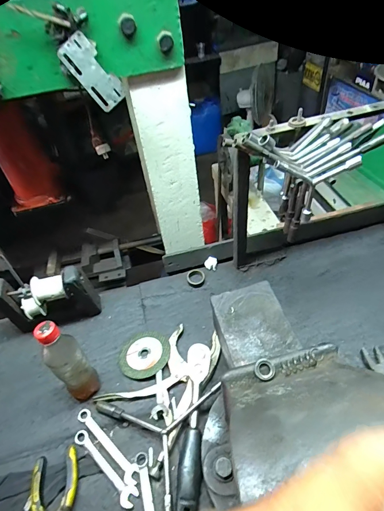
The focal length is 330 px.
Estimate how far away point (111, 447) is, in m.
0.502
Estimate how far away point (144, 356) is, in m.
0.610
